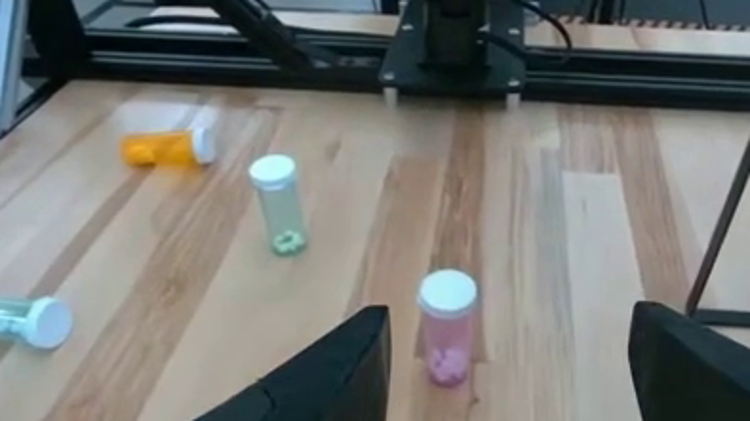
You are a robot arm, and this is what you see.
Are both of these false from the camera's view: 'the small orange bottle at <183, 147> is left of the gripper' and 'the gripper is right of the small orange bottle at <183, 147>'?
No.

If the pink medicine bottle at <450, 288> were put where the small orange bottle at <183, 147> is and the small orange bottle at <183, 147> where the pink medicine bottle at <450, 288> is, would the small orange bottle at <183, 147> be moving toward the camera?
Yes.

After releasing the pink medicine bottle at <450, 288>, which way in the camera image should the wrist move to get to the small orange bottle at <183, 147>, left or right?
Left.

